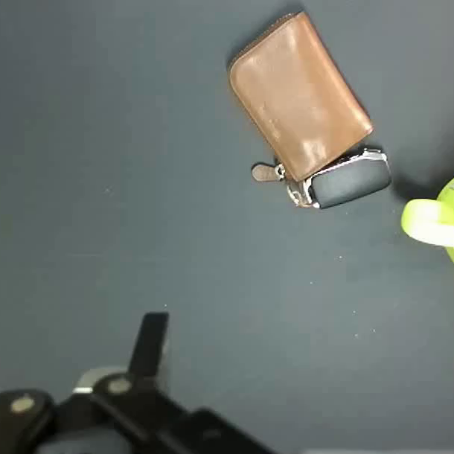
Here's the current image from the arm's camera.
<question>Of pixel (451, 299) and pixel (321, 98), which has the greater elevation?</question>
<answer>Pixel (321, 98) is higher.</answer>
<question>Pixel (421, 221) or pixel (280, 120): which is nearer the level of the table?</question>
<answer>It's pixel (280, 120).</answer>
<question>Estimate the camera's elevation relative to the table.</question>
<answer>It's 48.2cm up.</answer>
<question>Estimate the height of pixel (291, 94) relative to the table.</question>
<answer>It's 2.2cm up.</answer>
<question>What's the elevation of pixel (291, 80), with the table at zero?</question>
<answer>Its height is 2.1cm.</answer>
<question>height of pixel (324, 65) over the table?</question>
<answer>Its height is 1.8cm.</answer>
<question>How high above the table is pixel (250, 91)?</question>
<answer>Its height is 2.2cm.</answer>
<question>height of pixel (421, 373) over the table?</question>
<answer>Its height is 0.0cm.</answer>
